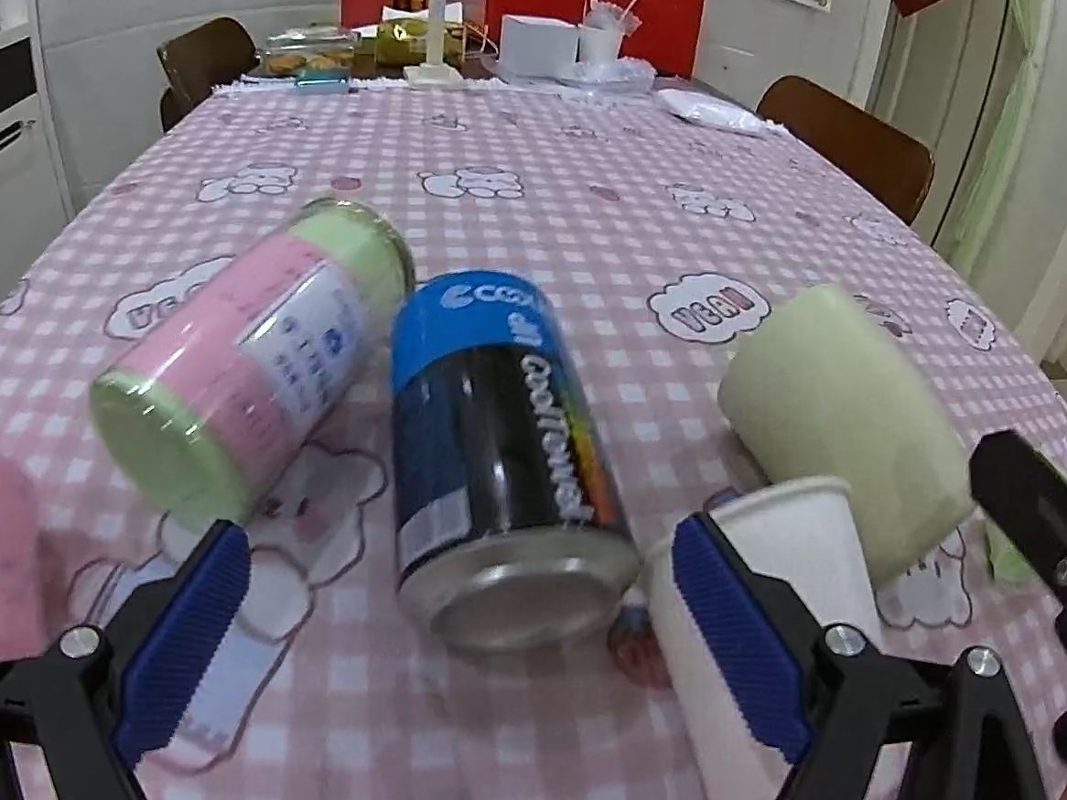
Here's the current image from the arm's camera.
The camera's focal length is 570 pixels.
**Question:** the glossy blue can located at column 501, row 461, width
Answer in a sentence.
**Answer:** The glossy blue can located at column 501, row 461 has a width of 5.9 cm.

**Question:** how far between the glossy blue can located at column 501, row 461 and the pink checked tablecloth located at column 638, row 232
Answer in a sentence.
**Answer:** A straight line from the glossy blue can located at column 501, row 461 to the pink checked tablecloth located at column 638, row 232 would be 29.1 cm long.

